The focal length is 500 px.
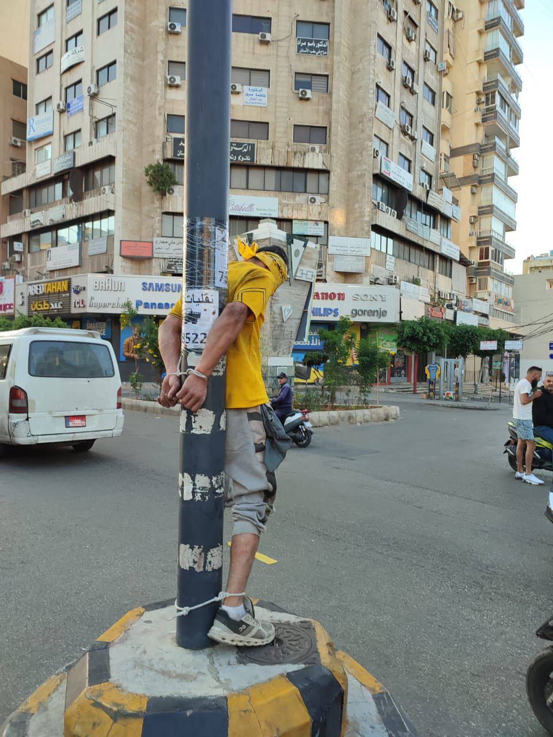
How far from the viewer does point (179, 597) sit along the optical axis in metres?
2.08

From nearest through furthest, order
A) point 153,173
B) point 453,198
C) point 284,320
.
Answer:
point 284,320, point 153,173, point 453,198

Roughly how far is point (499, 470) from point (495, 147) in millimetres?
44865

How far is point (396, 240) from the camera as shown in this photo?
34.4m

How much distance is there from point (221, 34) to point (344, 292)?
27.9 meters

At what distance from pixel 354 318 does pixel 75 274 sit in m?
18.0

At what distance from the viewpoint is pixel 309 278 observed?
622 inches

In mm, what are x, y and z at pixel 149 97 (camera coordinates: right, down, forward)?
(-7584, -16217, 29906)

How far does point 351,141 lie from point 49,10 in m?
23.5

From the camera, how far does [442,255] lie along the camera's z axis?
40344 mm

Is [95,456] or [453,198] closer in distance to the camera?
[95,456]

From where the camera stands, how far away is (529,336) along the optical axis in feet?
171

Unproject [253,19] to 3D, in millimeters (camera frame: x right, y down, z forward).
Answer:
(-1361, -20903, 29969)

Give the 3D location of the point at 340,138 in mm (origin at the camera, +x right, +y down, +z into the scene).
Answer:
(3878, -14020, 30516)

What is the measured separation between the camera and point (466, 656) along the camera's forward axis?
9.08 ft

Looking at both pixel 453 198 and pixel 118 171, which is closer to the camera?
pixel 118 171

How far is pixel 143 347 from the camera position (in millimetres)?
16828

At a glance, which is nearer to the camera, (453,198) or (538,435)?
(538,435)

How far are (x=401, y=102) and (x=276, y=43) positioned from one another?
9562 mm

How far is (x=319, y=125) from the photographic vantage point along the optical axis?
3062 centimetres

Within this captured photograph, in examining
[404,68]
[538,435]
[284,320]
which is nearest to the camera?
[538,435]

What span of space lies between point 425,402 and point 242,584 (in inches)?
863

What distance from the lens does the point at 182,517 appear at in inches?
81.3
